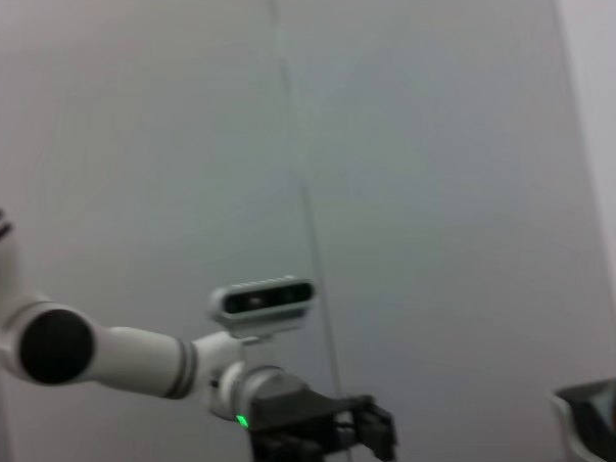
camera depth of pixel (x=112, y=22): 30.1 in
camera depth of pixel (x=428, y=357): 32.7 in
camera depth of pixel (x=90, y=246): 30.3 in
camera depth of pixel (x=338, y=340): 32.2 in
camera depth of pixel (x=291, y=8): 31.5 in
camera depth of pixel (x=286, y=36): 31.4 in
